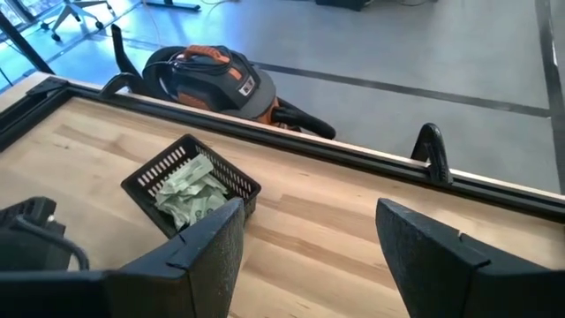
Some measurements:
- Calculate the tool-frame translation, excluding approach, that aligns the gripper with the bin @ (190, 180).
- left: 0.142 m, then down: 0.107 m
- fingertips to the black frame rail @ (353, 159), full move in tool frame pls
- right: 0.080 m, then down: 0.085 m, then forward: 0.278 m
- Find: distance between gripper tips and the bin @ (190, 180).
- 0.311 m
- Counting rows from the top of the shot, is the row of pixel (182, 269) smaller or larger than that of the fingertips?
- larger
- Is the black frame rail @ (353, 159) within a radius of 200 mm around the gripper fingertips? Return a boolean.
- false
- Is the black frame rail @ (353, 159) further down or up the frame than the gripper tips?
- up
